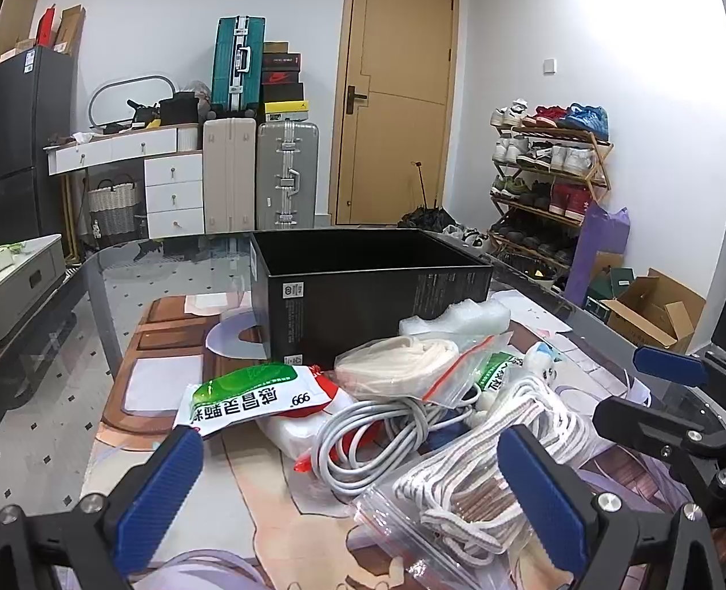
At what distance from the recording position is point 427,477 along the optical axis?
0.137 m

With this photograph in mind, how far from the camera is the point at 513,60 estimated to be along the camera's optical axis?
1.807m

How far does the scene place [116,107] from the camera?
1622 millimetres

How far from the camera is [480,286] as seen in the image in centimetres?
27.4

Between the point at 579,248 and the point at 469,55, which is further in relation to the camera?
the point at 469,55

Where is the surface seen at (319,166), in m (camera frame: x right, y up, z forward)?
(-0.304, 0.928, 2.395)

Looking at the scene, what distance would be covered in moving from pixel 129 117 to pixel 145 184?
1.815 feet

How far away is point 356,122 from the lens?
2.327 meters

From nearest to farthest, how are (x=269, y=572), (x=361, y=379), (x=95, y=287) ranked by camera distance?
1. (x=269, y=572)
2. (x=361, y=379)
3. (x=95, y=287)

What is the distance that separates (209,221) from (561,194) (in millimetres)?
1873

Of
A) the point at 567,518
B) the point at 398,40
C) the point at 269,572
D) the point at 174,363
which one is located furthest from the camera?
the point at 398,40

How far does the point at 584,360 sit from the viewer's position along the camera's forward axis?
29.5cm

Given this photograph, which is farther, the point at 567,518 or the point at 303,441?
the point at 303,441

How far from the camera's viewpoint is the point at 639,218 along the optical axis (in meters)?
1.227

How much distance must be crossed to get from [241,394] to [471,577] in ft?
0.485

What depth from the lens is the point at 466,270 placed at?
0.261 m

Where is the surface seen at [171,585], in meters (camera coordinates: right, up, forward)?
(-0.078, -0.116, 0.089)

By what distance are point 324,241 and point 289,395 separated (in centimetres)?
17.4

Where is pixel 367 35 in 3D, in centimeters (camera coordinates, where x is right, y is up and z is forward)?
(4.7, 189.0, 204.4)

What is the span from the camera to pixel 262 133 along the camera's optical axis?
174.4 centimetres

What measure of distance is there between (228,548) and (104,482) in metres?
0.079

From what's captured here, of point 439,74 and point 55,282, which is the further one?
point 439,74

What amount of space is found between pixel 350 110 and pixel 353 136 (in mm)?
201
